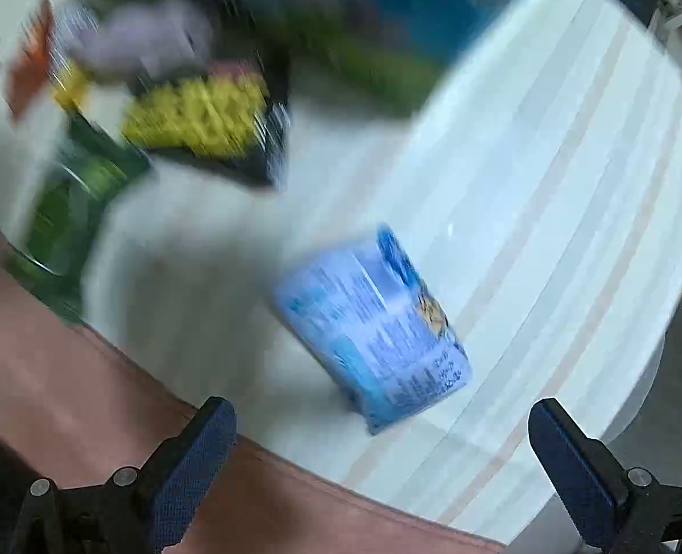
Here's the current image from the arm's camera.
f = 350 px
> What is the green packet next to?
The green packet is next to a black and yellow packet on the striped surface.
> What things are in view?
Several packets, a striped surface, gripper fingers
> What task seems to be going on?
Picking up a packet
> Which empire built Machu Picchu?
The Inca Empire built Machu Picchu in the 15th century.
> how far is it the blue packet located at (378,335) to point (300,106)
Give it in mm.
~135 millimetres
